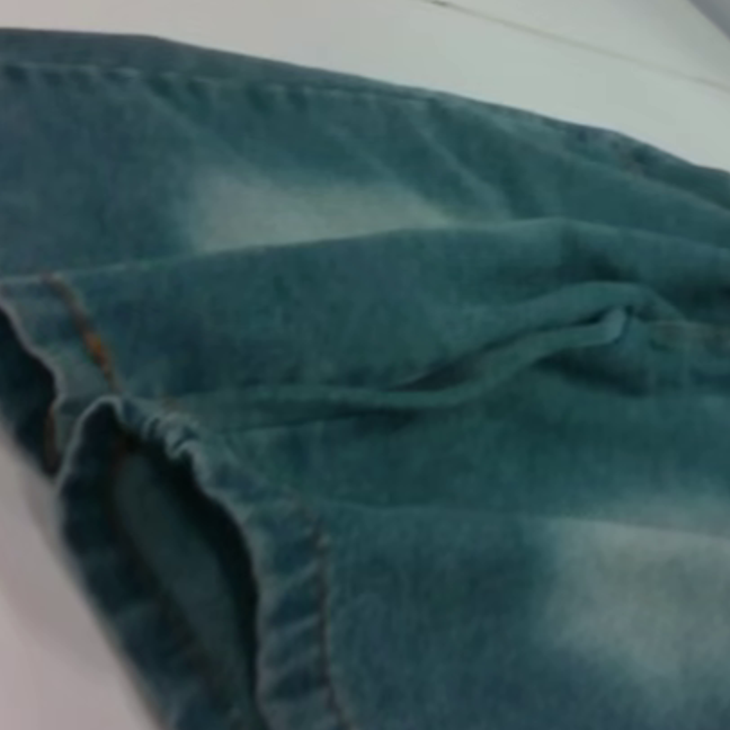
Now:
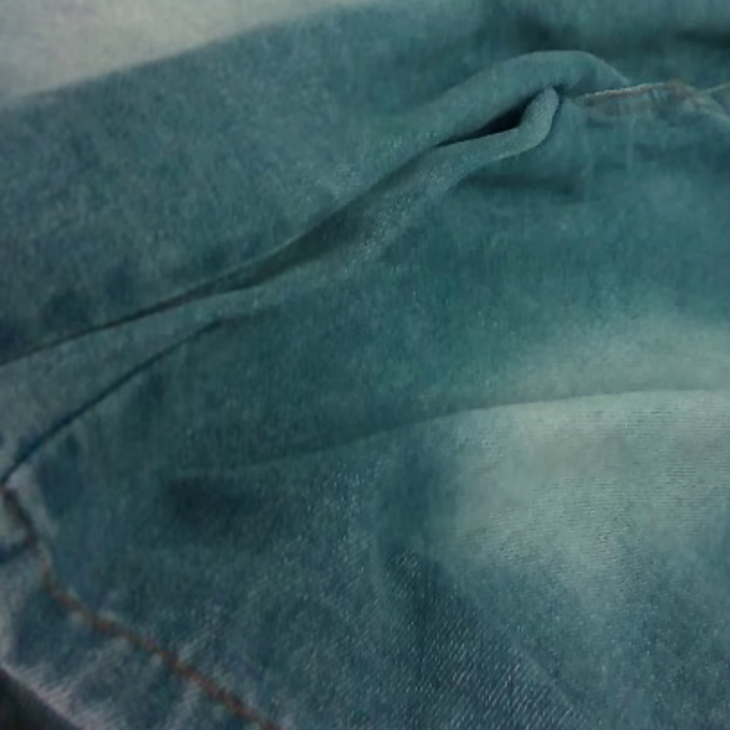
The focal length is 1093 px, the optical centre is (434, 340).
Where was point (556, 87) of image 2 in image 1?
[625, 307]
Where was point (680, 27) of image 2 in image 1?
[725, 283]
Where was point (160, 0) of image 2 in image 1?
[321, 224]
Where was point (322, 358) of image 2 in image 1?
[435, 474]
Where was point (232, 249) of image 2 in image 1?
[371, 372]
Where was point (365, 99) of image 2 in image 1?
[475, 291]
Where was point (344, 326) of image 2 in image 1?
[452, 455]
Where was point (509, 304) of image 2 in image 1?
[584, 464]
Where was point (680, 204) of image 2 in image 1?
[729, 417]
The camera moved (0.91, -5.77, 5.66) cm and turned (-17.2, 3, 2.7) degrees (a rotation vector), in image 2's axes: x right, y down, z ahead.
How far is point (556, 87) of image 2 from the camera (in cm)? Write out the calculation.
In image 1: (625, 307)
Lens distortion: small
Corrected for the turn = (625, 307) rotated by (17.2, -3, -2.7) degrees = (565, -41)
Disparity in y = -41 - 87 = -128 px
Pixels from centre = -41 - 340 = -381 px
Depth = (focal length * move down - pixels from centre * move ahead) / disparity = (1093 * (-5.77) - (-381) * 5.66) / (-128) = (-6306.61 - (-2156.46)) / (-128) = -4150.15 / (-128) = 32.4 cm
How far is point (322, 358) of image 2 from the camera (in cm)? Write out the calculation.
In image 1: (435, 474)
Lens distortion: small
Corrected for the turn = (435, 474) rotated by (17.2, -3, -2.7) degrees = (376, 144)
Disparity in y = 144 - 358 = -214 px
Pixels from centre = 144 - 340 = -196 px
Depth = (focal length * move down - pixels from centre * move ahead) / disparity = (1093 * (-5.77) - (-196) * 5.66) / (-214) = (-6306.61 - (-1109.36)) / (-214) = -5197.25 / (-214) = 24.3 cm
